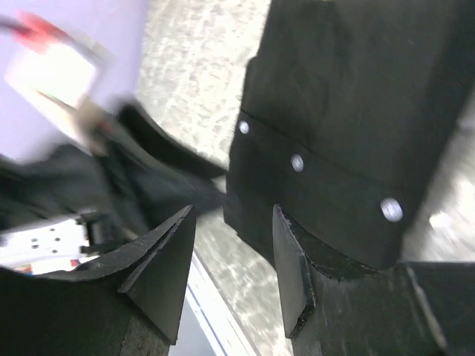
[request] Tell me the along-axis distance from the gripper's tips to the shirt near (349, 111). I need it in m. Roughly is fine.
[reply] About 0.11 m.
